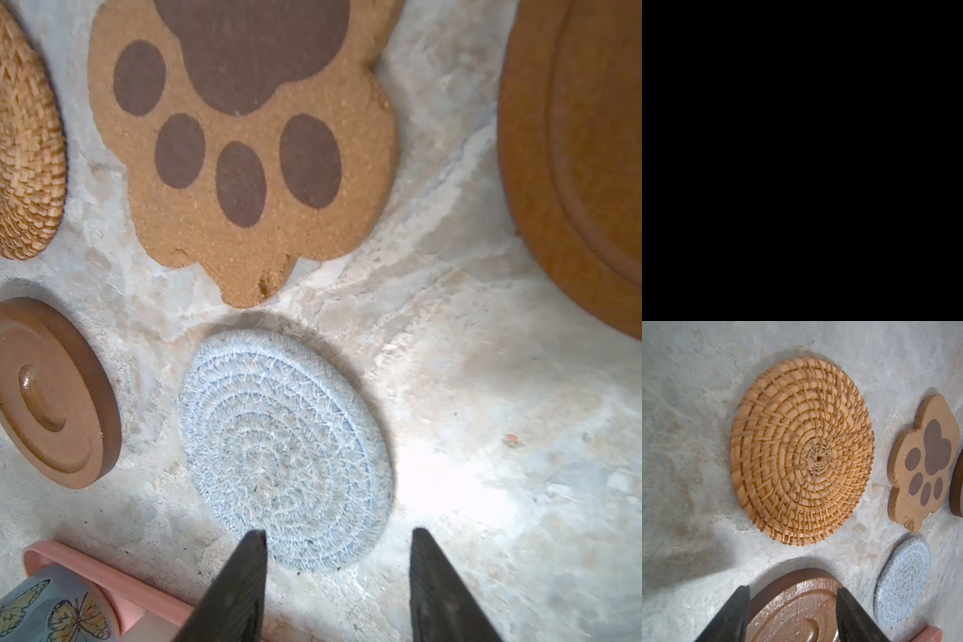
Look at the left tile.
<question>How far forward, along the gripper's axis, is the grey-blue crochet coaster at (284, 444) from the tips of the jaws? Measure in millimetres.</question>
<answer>Around 53 millimetres</answer>
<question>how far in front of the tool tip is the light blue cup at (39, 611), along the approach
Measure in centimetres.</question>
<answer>Around 8.1 centimetres</answer>
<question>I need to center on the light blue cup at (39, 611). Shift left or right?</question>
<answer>Left</answer>
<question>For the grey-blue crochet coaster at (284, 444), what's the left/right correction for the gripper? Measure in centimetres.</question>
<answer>Left: 1.7 centimetres</answer>
